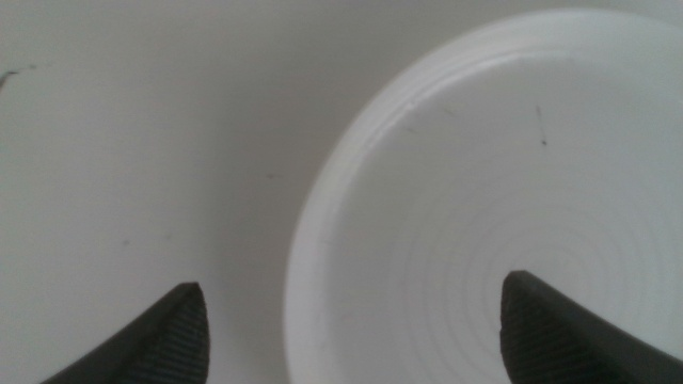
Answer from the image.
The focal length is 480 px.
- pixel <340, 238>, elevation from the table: 0.00m
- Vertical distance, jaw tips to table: 0.06m
